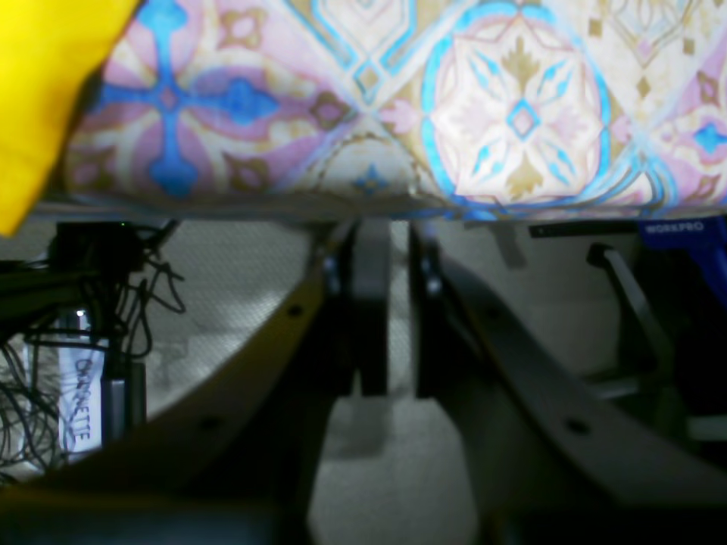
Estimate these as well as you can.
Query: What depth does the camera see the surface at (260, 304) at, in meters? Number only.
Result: 0.872
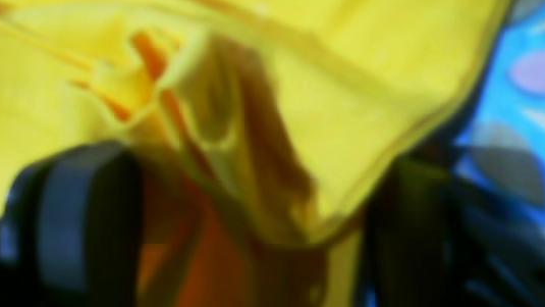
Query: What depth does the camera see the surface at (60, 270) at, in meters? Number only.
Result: 0.078
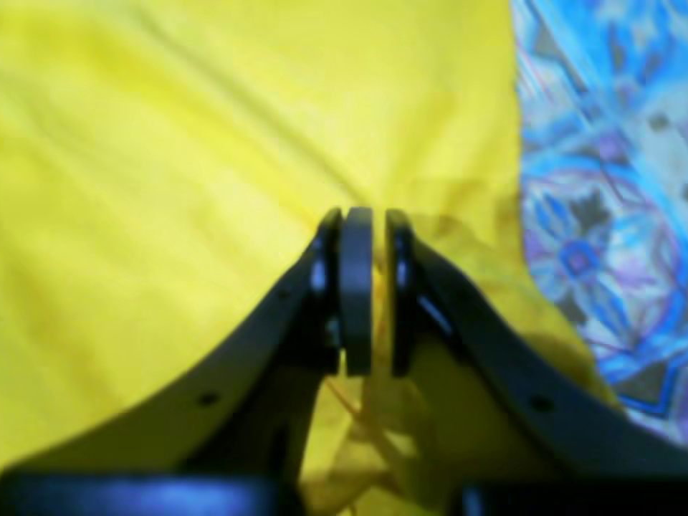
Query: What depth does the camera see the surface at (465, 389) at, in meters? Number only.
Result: 0.068
